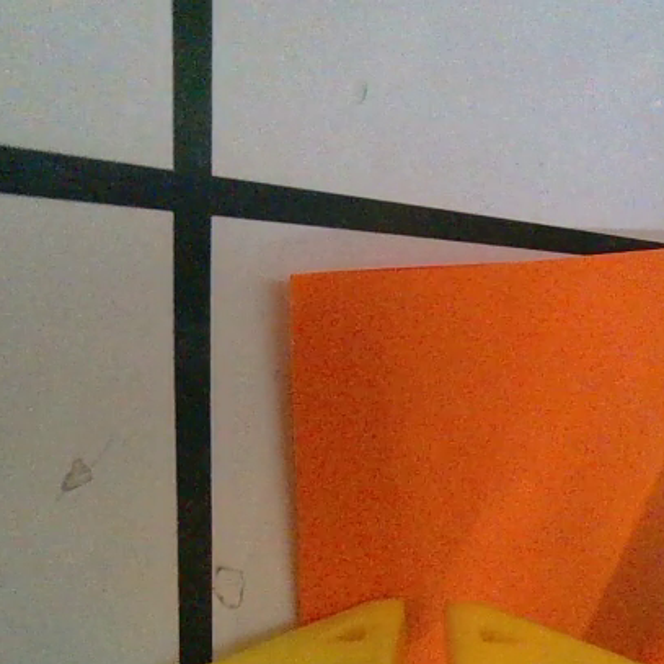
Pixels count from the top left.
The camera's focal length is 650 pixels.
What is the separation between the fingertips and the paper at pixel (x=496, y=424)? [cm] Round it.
3 cm

